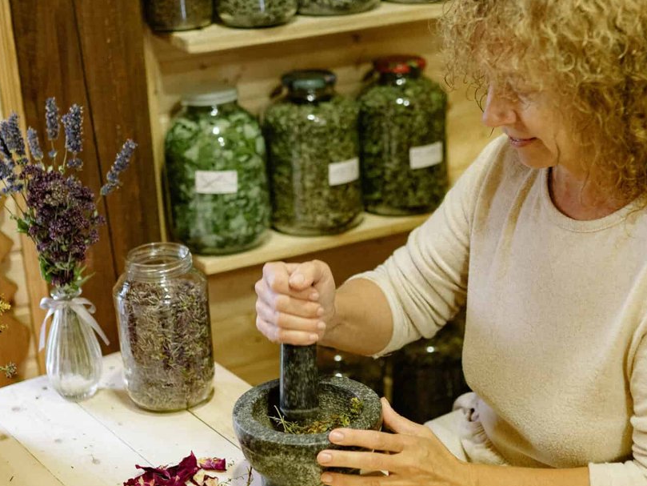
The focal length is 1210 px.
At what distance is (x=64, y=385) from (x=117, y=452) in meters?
0.18

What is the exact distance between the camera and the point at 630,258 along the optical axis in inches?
58.2

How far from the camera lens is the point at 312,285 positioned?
5.03 ft

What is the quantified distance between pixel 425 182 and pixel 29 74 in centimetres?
74

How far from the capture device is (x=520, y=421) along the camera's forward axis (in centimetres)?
160

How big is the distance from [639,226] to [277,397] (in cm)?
50

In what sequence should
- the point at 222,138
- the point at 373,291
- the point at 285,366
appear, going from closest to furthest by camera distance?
the point at 285,366 < the point at 373,291 < the point at 222,138

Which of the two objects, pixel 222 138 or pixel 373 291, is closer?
pixel 373 291

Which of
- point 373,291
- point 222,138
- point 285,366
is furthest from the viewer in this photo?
point 222,138

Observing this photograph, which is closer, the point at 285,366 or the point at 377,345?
the point at 285,366

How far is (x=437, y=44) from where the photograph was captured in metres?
1.83

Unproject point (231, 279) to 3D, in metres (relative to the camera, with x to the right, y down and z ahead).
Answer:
(-0.18, 0.07, 2.38)

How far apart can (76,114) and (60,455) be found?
1.48 ft

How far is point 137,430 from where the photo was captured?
1.66 metres

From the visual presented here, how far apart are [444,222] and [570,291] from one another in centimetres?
29

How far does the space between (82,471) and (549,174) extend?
726 mm

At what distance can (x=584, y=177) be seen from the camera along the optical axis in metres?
1.53

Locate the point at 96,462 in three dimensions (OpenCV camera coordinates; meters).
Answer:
(-0.29, 0.28, 1.58)

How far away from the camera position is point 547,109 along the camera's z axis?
1430 millimetres

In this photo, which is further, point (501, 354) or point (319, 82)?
point (319, 82)

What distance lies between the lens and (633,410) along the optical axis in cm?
149

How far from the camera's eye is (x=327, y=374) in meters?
2.35

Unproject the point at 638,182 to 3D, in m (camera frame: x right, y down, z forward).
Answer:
(0.39, -0.07, 1.46)
